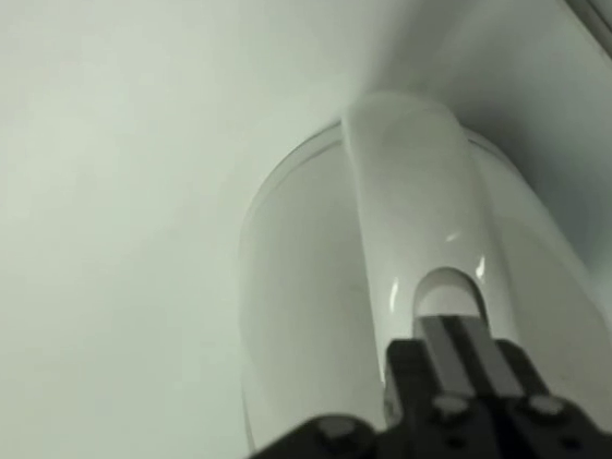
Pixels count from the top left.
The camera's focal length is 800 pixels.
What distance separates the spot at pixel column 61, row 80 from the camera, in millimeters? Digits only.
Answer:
393
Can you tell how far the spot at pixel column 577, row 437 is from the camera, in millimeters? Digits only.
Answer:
121
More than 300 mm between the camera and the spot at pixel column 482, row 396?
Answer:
No
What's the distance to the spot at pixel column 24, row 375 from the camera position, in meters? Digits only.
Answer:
0.455
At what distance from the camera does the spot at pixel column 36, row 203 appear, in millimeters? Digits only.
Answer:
417
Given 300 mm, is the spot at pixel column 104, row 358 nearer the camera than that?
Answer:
No
